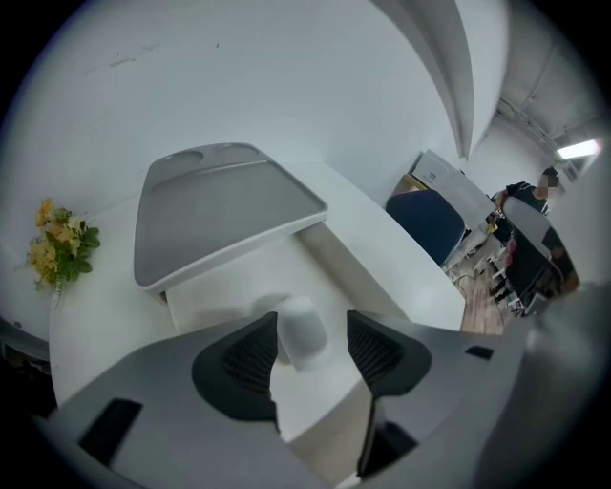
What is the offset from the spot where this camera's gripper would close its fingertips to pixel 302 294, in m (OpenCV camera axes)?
(-0.013, 0.007, 0.059)

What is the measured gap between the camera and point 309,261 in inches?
7.82

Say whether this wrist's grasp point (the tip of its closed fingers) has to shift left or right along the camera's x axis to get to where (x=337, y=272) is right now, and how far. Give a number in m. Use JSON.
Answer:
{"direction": "right", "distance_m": 0.033}

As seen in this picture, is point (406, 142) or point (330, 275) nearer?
point (330, 275)

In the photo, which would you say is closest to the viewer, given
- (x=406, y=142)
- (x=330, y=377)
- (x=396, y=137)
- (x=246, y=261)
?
(x=330, y=377)

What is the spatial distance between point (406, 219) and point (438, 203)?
18.0 cm

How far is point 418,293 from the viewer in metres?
0.216

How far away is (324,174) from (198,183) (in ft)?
1.150

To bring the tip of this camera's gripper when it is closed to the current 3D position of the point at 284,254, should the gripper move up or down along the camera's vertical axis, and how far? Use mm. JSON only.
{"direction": "up", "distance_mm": 40}

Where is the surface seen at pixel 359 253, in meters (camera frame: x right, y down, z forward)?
(0.093, 0.016, 0.244)

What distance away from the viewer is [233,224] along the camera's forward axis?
0.122 metres

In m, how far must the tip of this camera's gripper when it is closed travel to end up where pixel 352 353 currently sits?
0.042

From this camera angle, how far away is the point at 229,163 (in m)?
0.178

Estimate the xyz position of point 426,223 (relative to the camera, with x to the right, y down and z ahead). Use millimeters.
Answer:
(563, -97, 561)

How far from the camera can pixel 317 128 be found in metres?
0.355

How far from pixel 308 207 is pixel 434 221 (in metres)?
0.695

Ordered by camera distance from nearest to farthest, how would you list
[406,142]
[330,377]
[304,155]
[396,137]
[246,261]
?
[330,377] < [246,261] < [304,155] < [396,137] < [406,142]

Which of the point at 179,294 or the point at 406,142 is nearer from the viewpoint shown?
the point at 179,294

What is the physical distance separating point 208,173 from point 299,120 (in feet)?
0.992

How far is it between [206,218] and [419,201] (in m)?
0.838

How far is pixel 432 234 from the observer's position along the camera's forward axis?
20.77 inches

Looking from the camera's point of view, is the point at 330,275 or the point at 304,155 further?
the point at 304,155

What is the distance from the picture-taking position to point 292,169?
0.378 metres

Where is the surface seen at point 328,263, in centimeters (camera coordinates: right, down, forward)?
(3.0, 2.5, 19.1)

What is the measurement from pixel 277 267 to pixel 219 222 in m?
0.090

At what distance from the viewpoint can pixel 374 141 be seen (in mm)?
511

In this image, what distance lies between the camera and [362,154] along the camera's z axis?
21.19 inches
